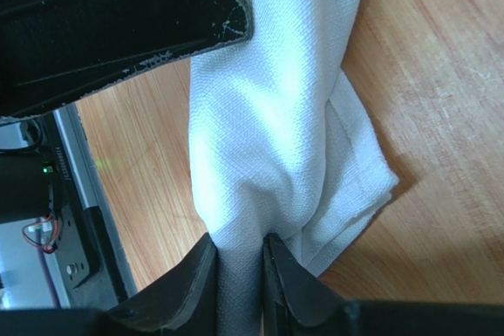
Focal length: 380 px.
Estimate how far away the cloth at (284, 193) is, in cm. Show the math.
Real size ≈ 6.6 cm
Endpoints: (194, 202), (395, 183)
Size in the image = √((395 - 194)² + (202 - 183)²) = 202 px
Distance = focal length · real size / size in the image = 380 · 6.6 / 202 = 12.4 cm
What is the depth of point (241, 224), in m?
0.122
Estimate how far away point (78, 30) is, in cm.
9.9
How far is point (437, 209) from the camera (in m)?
0.110
